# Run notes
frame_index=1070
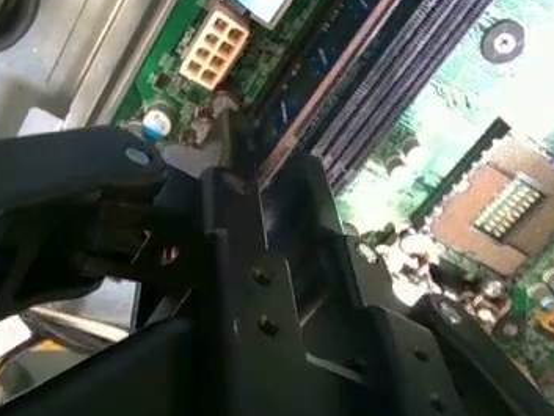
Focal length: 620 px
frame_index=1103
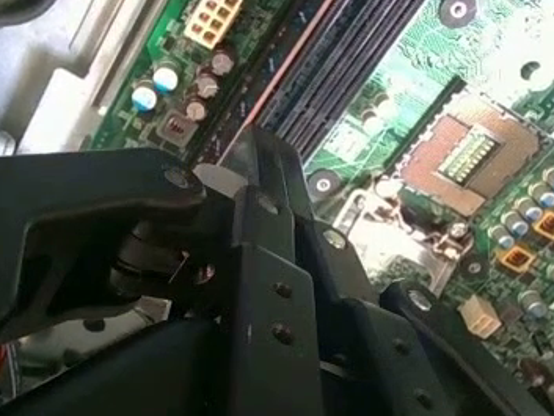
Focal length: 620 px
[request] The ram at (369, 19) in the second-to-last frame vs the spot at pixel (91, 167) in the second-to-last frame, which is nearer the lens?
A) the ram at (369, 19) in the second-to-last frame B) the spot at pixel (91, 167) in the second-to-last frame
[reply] B) the spot at pixel (91, 167) in the second-to-last frame
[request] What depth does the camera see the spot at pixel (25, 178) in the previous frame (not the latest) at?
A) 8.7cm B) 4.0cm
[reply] A) 8.7cm
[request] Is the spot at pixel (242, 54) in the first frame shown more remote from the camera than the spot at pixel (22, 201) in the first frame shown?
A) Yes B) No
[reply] A) Yes
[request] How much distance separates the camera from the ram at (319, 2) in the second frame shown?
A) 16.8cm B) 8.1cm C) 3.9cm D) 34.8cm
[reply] A) 16.8cm
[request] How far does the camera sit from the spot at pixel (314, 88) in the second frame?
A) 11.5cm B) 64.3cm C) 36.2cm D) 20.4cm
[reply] D) 20.4cm
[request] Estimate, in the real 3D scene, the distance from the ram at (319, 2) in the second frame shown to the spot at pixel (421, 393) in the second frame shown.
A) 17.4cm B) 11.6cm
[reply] B) 11.6cm
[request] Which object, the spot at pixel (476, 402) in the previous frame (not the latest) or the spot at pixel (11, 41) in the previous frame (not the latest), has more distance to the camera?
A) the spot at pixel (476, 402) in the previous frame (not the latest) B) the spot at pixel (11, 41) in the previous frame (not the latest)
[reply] B) the spot at pixel (11, 41) in the previous frame (not the latest)
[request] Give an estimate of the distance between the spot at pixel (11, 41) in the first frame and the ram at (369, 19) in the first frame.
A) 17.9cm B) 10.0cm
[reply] B) 10.0cm
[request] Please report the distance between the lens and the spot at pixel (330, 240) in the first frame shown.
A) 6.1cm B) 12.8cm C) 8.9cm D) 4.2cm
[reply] B) 12.8cm
